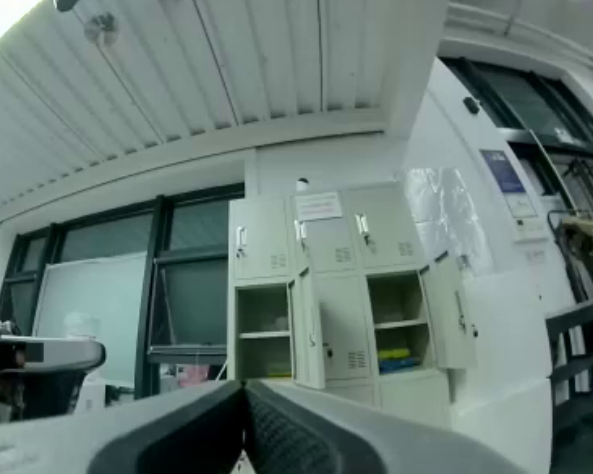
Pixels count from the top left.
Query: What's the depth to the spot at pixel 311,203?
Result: 125 cm.
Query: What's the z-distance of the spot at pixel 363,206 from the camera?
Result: 123 cm.
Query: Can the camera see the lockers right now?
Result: Yes.
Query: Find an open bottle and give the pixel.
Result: I don't see an open bottle.
